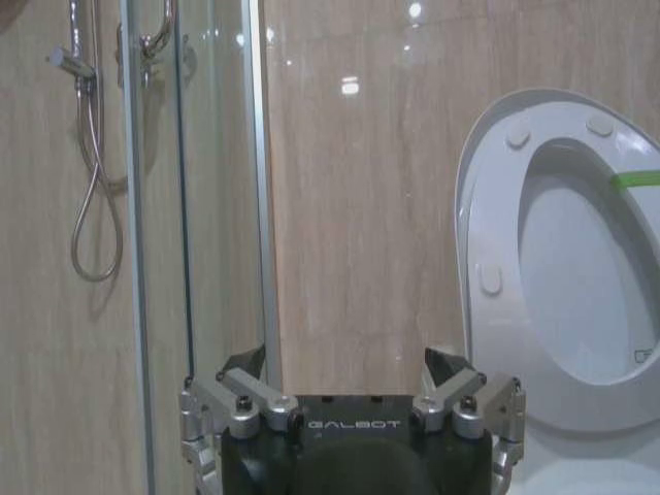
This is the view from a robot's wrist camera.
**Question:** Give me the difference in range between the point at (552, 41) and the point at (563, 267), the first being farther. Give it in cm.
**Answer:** Just about 25.9 cm.

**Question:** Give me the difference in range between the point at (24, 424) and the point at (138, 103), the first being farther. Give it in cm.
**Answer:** Just about 46.5 cm.

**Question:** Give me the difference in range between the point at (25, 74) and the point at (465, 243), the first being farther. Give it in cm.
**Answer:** Just about 45.7 cm.

